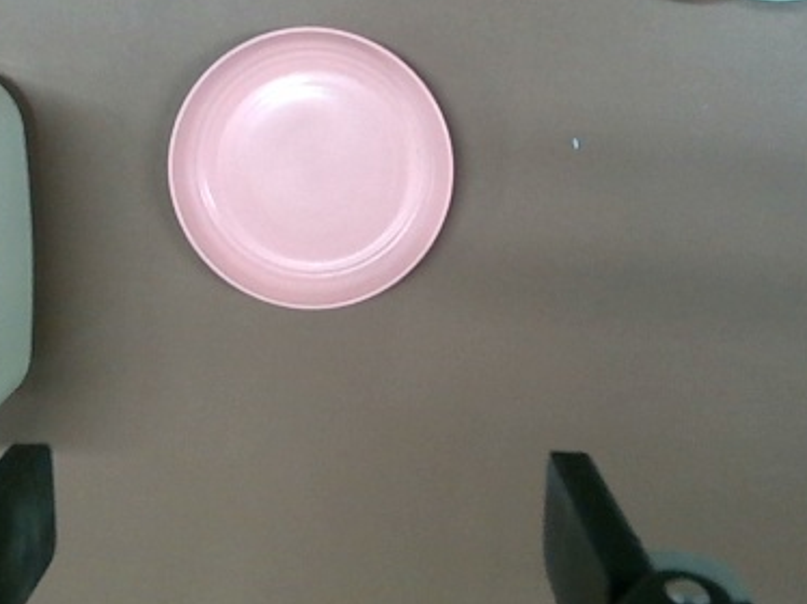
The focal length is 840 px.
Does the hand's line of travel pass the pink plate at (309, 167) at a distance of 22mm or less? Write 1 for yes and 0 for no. 0
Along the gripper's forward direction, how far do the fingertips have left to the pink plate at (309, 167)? It's 44.3cm.
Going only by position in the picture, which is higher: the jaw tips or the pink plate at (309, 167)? In the picture, the pink plate at (309, 167) appears higher than the jaw tips.
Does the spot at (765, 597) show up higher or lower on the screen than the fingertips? In the image, the spot at (765, 597) appears lower than the fingertips.
